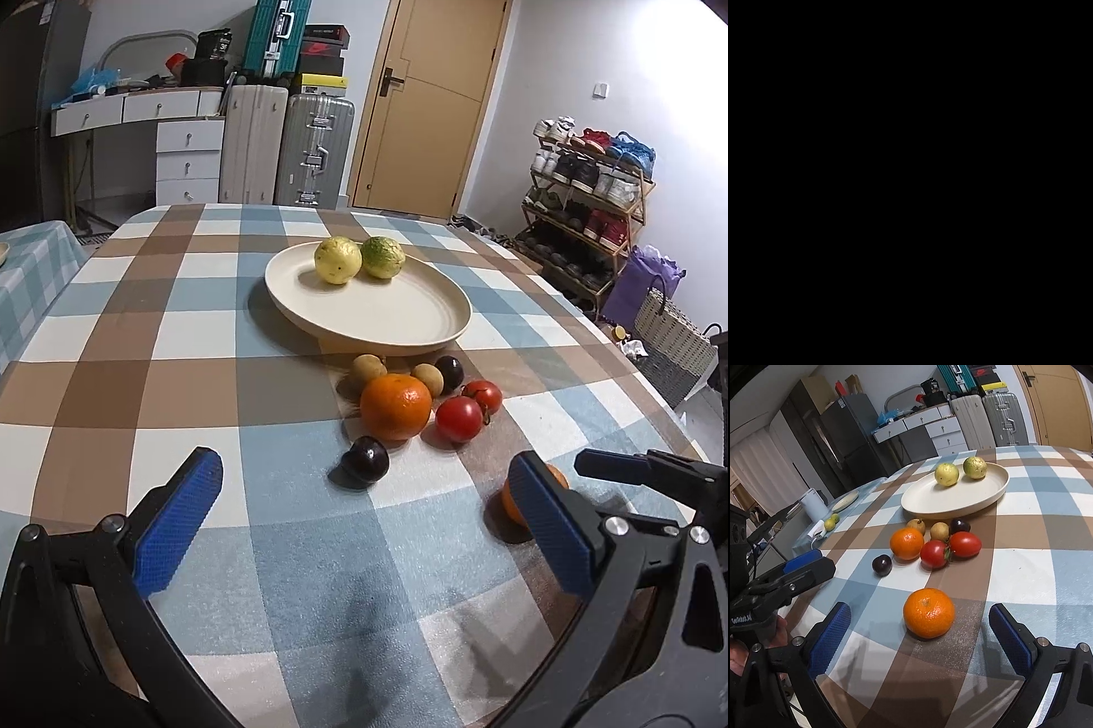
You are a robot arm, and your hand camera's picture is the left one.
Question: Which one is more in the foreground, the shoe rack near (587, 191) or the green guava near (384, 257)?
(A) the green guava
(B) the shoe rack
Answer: (A) the green guava

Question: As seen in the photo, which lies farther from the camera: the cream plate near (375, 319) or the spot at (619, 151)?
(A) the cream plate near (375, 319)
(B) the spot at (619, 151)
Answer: (B) the spot at (619, 151)

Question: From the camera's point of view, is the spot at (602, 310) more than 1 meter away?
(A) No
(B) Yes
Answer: (B) Yes

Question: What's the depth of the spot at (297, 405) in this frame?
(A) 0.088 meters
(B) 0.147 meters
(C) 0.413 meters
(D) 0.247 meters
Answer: (D) 0.247 meters

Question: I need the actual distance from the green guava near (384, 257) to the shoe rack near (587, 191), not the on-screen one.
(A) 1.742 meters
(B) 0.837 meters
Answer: (A) 1.742 meters

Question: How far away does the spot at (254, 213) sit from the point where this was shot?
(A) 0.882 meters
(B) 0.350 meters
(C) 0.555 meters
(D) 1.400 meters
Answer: (C) 0.555 meters

